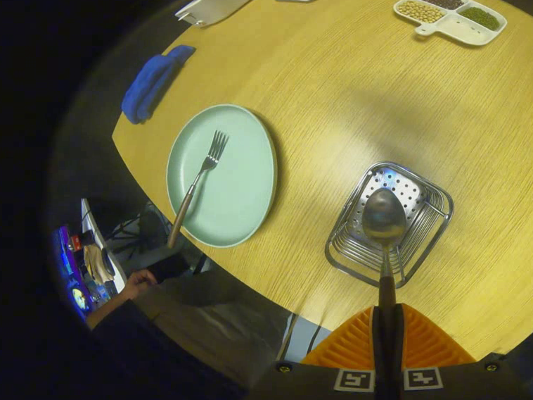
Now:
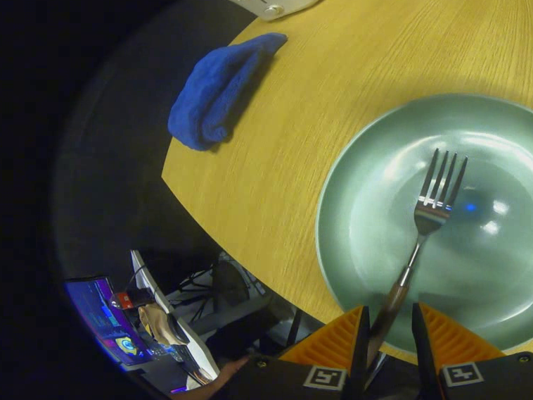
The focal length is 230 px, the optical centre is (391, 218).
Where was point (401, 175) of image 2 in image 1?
[200, 145]
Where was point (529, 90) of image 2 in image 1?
[273, 91]
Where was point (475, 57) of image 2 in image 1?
[258, 71]
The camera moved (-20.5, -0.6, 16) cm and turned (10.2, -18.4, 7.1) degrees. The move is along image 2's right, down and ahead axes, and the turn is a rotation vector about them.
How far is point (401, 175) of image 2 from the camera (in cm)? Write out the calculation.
In image 1: (200, 145)
Lens distortion: too large to triangulate
Depth by eye ≈ 16.3 cm
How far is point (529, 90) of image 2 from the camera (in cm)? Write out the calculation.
In image 1: (273, 91)
Lens distortion: too large to triangulate
Depth by eye ≈ 13.8 cm
